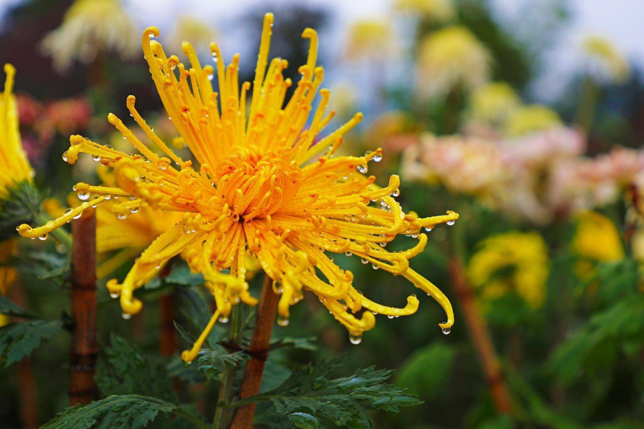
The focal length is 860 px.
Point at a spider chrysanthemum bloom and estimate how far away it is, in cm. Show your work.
Position in the image: (257, 190)
Edge pixels: (109, 116), (450, 306)
Span in the image = sqrt((450 - 109)^2 + (306 - 116)^2) = 390 px
True span: about 13.5 cm
Depth = focal length * true span / span in the image = 860 * 13.5 / 390 = 29.8 cm
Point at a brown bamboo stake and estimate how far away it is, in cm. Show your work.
Position in the image: (83, 309)
Edge pixels: (81, 403), (85, 210)
Span in the image = sqrt((85 - 81)^2 + (403 - 210)^2) = 193 px
True span: about 7.2 cm
Depth = focal length * true span / span in the image = 860 * 7.2 / 193 = 32.1 cm
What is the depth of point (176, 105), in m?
0.30
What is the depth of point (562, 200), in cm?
70.5
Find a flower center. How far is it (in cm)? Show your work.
Position in the image: (255, 182)
Edge pixels: (214, 178), (299, 185)
Span in the image = sqrt((299 - 214)^2 + (185 - 178)^2) = 85 px
True span: about 2.9 cm
Depth = focal length * true span / span in the image = 860 * 2.9 / 85 = 29.3 cm
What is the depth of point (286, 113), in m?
0.31
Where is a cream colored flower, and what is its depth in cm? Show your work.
Position in the image: (451, 62)
Edge pixels: (416, 75), (487, 49)
Span in the image = sqrt((487 - 416)^2 + (75 - 49)^2) = 76 px
True span: about 10.6 cm
Depth = focal length * true span / span in the image = 860 * 10.6 / 76 = 119.9 cm
